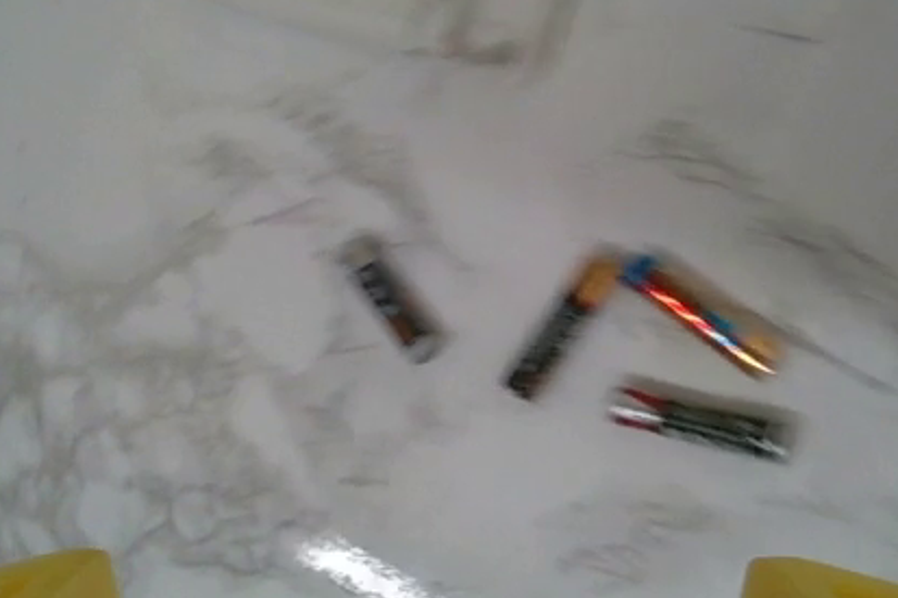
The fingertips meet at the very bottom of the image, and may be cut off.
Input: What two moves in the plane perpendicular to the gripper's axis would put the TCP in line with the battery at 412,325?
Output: Left: 6 millimeters; down: 46 millimeters.
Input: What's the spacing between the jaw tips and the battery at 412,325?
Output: 155 millimeters.
